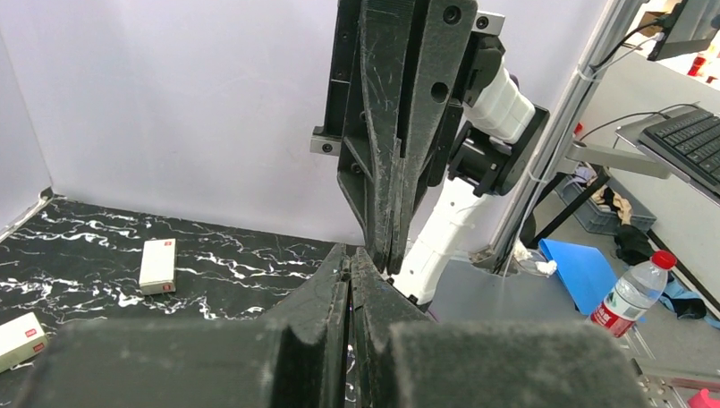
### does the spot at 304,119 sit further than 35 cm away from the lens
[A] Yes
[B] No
[A]

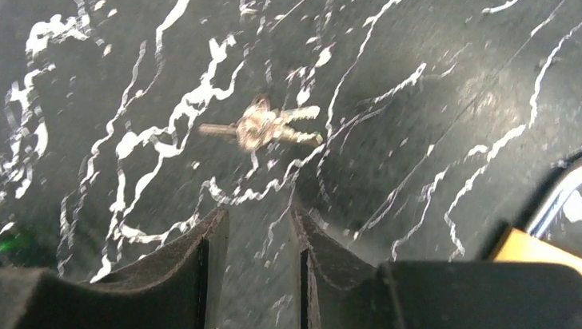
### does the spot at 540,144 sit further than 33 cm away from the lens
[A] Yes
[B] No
[B]

